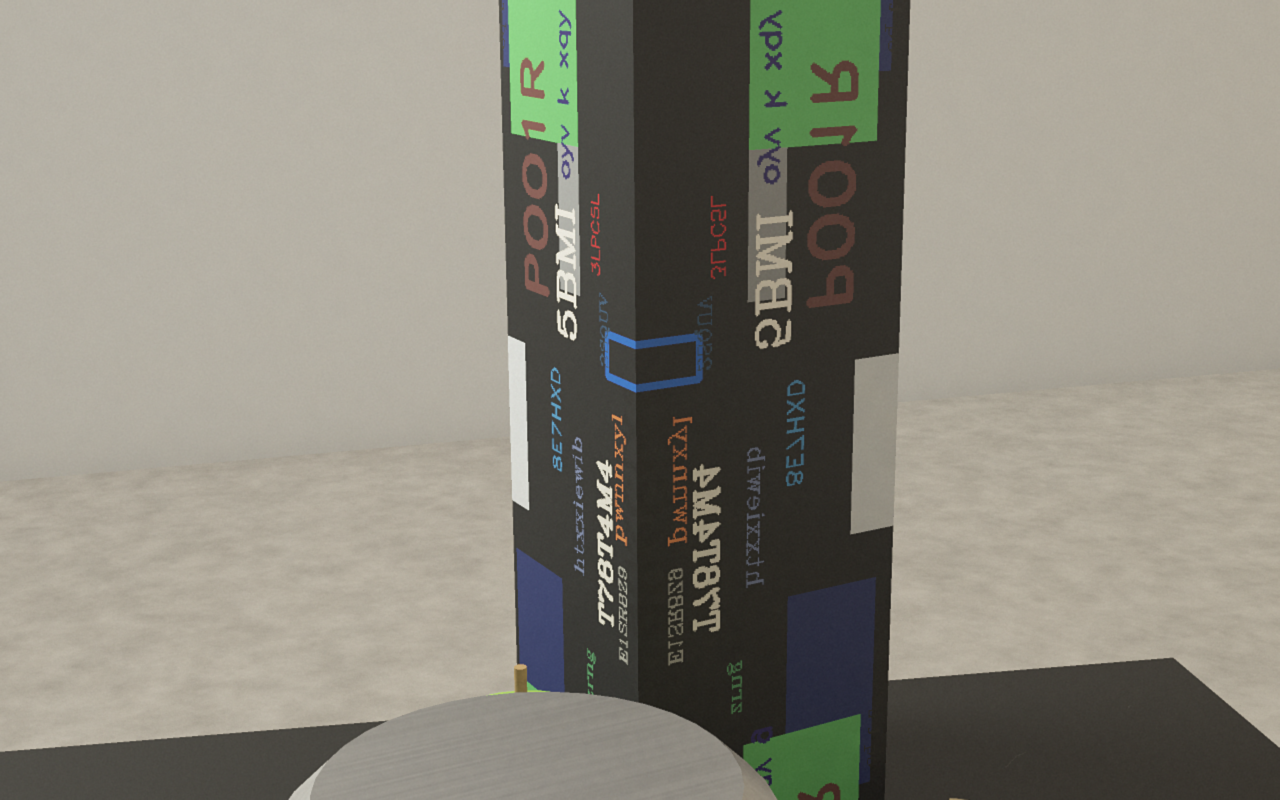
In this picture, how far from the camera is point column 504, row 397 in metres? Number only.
3.18
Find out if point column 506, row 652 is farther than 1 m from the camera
yep
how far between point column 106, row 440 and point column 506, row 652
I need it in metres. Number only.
1.10
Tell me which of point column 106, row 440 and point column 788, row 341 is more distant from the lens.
point column 106, row 440
